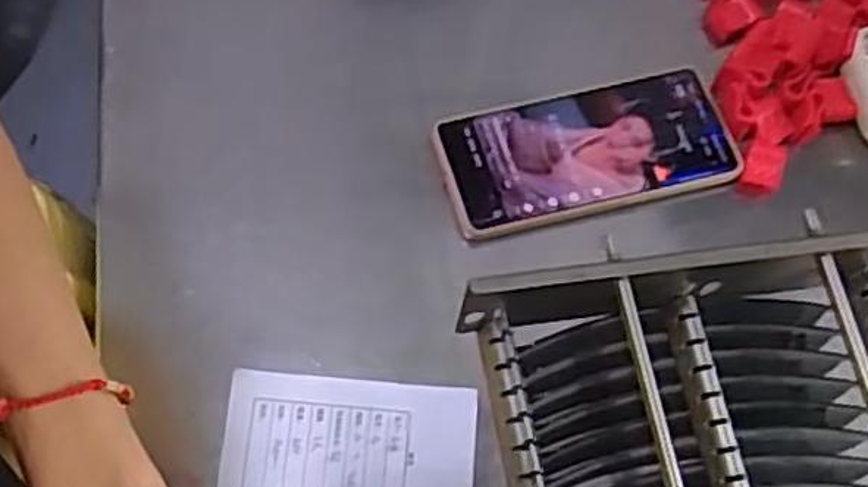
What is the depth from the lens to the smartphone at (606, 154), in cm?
51.1
